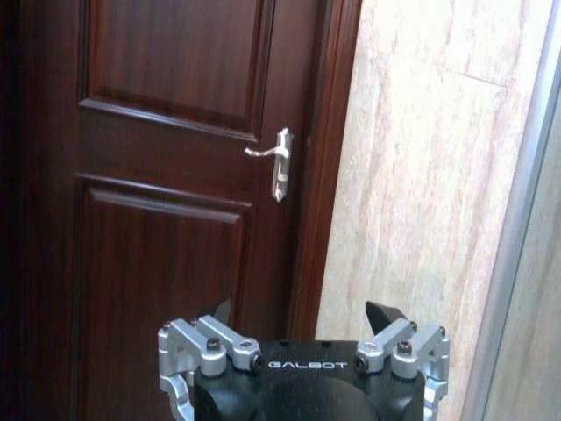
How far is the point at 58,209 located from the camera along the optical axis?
29.04 inches

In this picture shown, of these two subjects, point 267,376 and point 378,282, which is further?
point 378,282

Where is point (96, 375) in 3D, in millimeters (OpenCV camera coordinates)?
(-542, 351, 822)

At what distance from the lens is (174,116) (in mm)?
745

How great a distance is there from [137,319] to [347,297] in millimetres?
594

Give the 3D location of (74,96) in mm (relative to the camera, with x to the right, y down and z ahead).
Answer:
(-520, -220, 708)

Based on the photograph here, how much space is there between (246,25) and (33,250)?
0.71 metres

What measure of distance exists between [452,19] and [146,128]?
0.81 meters

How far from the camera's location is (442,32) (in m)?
0.71

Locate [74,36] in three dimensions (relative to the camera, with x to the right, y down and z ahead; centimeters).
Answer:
(-51.0, -32.4, 69.1)

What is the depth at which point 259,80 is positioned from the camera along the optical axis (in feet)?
2.50

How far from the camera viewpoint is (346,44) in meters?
0.67

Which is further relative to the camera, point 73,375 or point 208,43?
point 73,375

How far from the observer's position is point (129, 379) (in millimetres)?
837

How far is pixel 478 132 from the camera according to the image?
76.3 centimetres

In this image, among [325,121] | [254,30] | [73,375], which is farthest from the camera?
[73,375]

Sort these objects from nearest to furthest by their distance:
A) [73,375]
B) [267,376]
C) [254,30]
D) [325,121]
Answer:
1. [267,376]
2. [325,121]
3. [254,30]
4. [73,375]

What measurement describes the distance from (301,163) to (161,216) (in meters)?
0.40

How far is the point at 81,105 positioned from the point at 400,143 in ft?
2.66

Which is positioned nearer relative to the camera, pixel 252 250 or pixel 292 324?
pixel 292 324

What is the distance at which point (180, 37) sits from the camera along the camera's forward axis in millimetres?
724

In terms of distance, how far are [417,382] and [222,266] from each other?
73.1 centimetres

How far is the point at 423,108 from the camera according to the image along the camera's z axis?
2.404ft
